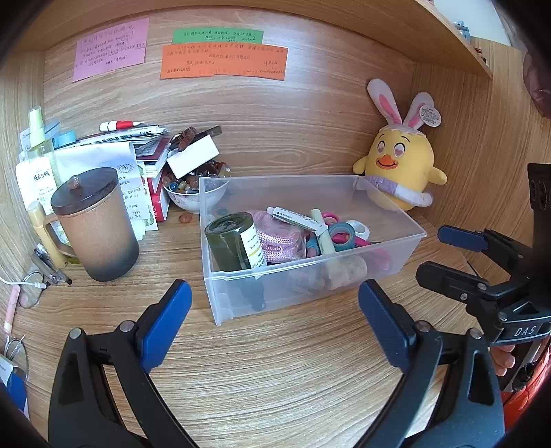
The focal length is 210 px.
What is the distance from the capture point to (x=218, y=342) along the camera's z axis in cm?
16.8

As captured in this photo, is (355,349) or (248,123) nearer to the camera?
(355,349)

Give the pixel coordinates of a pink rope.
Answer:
(279, 238)

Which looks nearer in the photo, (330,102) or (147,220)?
(147,220)

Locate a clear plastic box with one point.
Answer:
[396, 238]

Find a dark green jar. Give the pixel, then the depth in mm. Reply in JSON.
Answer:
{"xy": [229, 241], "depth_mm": 152}

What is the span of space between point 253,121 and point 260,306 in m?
0.296

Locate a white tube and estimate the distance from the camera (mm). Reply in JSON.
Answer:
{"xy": [296, 217], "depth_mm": 253}

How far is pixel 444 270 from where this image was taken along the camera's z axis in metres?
0.099

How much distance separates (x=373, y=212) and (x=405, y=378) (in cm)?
30.0

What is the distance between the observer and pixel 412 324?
0.065m

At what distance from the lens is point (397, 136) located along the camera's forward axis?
12.83 inches

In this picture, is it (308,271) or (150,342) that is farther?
(308,271)

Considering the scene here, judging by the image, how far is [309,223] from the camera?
0.244 m

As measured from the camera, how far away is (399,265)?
24.7 cm

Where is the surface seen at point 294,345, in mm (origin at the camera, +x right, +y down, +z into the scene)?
(17, 114, 174)

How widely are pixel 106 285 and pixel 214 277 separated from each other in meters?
0.172

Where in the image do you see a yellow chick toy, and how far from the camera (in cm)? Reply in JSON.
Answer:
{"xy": [399, 165], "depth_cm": 32.4}

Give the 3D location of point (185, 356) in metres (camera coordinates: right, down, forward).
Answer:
(-0.081, 0.119, 0.150)

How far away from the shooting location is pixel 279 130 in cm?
36.0

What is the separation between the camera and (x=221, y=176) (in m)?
0.305

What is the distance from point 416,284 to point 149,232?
39.2 cm

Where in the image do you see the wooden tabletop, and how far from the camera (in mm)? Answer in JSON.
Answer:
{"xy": [276, 362], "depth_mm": 158}
